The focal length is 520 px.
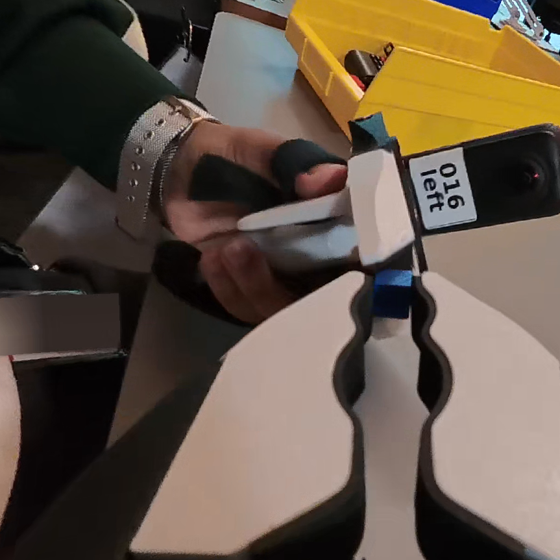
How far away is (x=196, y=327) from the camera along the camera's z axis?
28.9 cm

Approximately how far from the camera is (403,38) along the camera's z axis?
63.0 centimetres

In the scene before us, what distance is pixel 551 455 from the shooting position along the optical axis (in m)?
0.070

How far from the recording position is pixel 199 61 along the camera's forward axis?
2.579 ft

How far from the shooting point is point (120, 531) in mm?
71

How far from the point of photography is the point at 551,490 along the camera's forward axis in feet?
0.212

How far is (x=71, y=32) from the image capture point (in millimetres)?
314
